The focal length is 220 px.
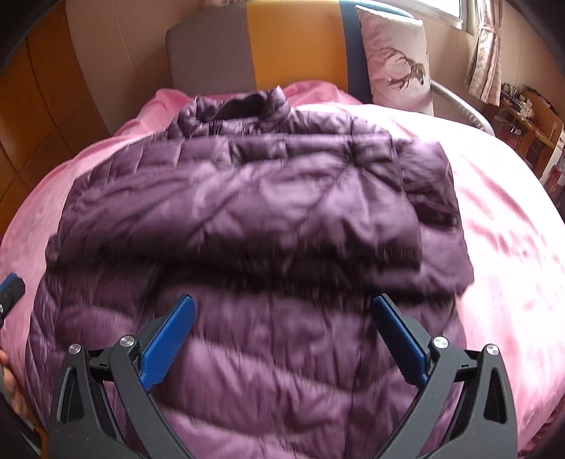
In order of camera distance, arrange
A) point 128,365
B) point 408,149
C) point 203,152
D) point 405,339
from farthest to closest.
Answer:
point 203,152
point 408,149
point 405,339
point 128,365

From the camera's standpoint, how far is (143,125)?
531 millimetres

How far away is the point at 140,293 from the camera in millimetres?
133

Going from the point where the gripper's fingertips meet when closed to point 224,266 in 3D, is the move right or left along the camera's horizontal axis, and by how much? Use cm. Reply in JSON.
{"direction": "left", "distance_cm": 3.8}

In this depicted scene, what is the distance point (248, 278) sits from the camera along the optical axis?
0.447 feet

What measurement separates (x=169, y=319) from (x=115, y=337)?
79 millimetres

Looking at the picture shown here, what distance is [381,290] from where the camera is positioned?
0.119 metres

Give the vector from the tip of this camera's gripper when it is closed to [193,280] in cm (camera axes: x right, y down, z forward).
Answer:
(-6.1, -0.6, 0.7)

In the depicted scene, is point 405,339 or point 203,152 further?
point 203,152

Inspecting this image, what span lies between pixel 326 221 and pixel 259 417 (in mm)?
120

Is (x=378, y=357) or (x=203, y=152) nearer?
(x=378, y=357)

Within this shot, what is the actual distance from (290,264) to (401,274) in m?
0.069

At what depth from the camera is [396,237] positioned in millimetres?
117

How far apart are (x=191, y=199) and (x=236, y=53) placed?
0.878m

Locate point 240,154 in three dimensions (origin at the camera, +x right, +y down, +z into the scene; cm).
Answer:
(-3.9, -7.5, 18.9)

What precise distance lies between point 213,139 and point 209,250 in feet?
0.429

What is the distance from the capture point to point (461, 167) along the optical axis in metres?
0.215

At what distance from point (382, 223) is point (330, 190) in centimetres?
4.2

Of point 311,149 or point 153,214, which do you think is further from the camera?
point 311,149

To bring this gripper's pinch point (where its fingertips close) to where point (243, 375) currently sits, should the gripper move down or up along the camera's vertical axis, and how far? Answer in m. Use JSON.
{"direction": "down", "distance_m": 0.040}

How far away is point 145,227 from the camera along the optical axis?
0.129 m

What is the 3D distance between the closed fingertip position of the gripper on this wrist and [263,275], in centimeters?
1.8

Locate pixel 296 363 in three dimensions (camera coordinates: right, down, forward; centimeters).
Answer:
(0.8, 7.0, 10.4)

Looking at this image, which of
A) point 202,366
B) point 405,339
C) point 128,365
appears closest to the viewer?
point 128,365

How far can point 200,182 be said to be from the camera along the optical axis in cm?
15.2

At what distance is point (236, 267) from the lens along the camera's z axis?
134 millimetres

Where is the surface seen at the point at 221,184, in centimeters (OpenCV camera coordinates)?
(-4.3, -3.6, 14.8)
